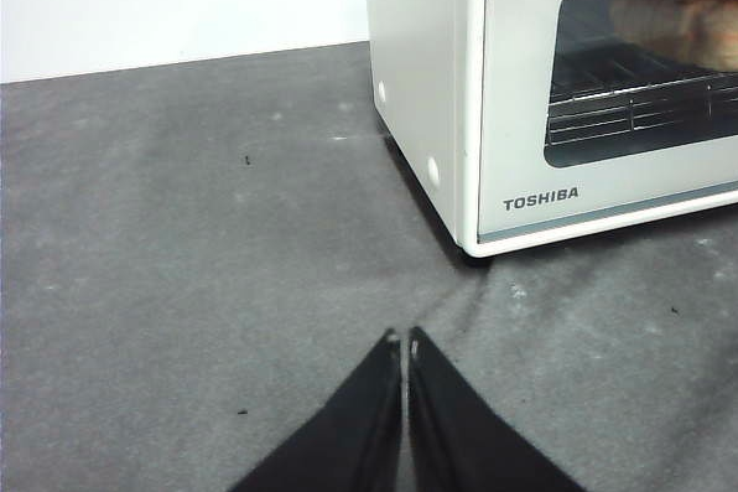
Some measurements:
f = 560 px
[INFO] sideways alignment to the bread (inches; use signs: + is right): +6.6
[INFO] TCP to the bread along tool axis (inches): 8.1
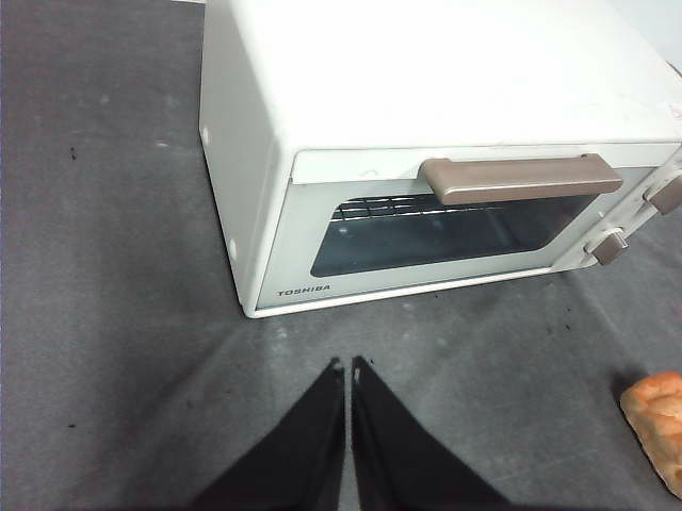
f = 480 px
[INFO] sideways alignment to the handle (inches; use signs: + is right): +3.4
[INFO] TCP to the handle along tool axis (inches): 6.0
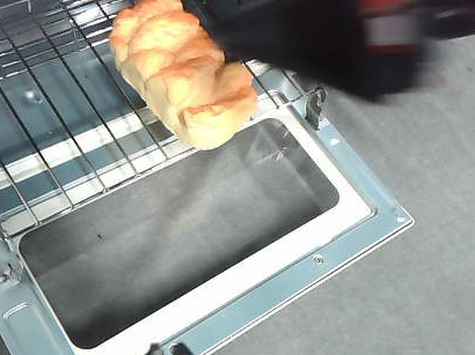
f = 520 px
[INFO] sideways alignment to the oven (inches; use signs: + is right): -1.8
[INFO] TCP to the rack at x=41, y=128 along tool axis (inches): 11.1
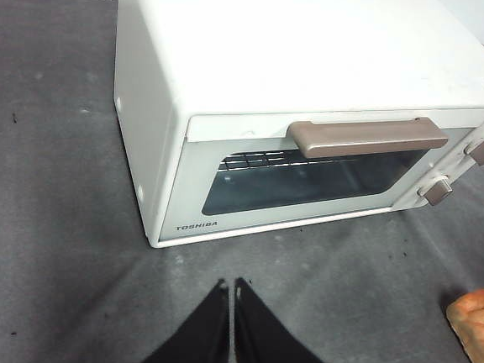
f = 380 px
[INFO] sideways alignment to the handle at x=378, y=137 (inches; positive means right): +4.2
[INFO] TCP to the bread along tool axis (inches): 9.0
